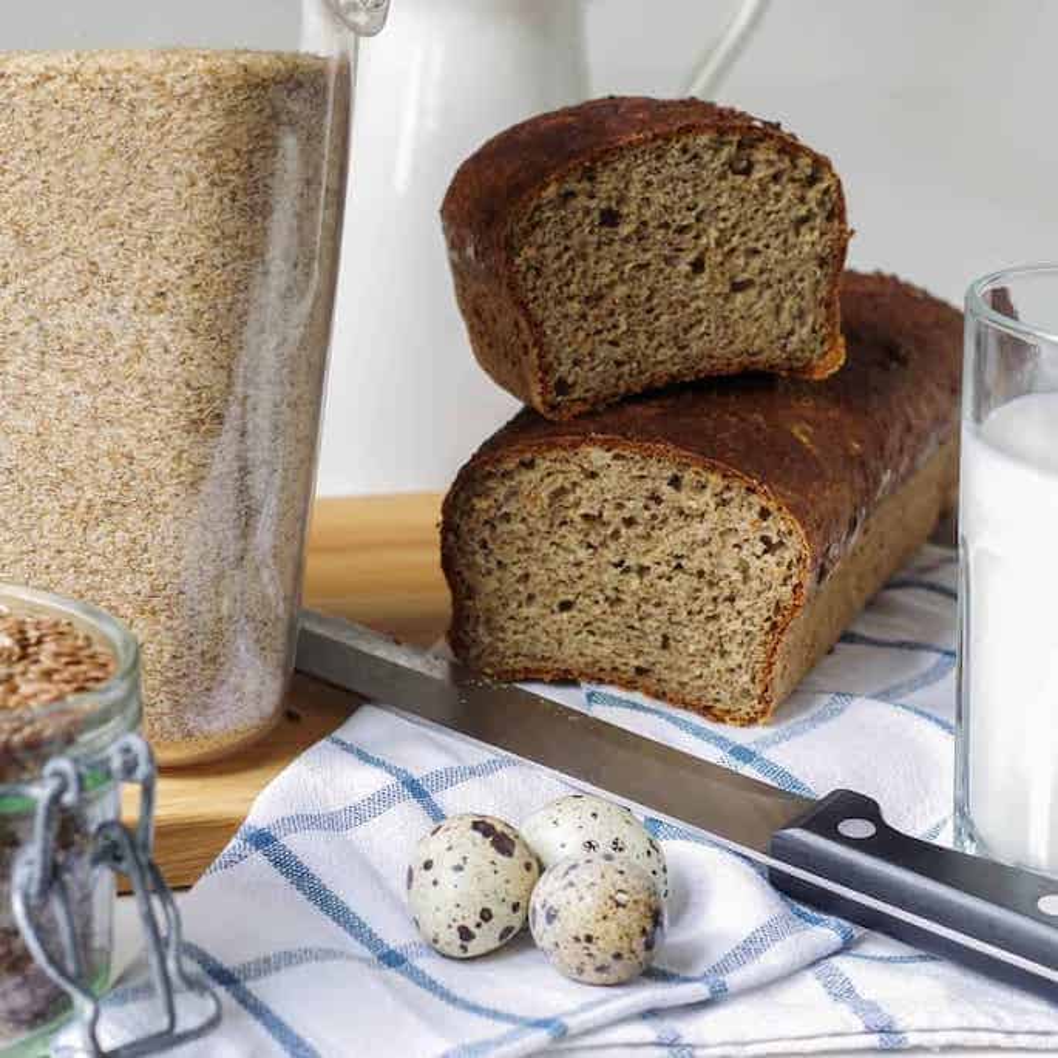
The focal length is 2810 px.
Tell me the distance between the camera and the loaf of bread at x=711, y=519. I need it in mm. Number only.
730
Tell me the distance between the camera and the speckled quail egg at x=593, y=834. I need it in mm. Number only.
633
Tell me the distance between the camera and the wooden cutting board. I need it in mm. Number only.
804
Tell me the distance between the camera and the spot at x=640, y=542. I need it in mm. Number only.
742
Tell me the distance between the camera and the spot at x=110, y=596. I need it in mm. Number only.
679
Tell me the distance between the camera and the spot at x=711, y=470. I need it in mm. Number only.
724
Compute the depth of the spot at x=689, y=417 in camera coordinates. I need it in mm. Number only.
744
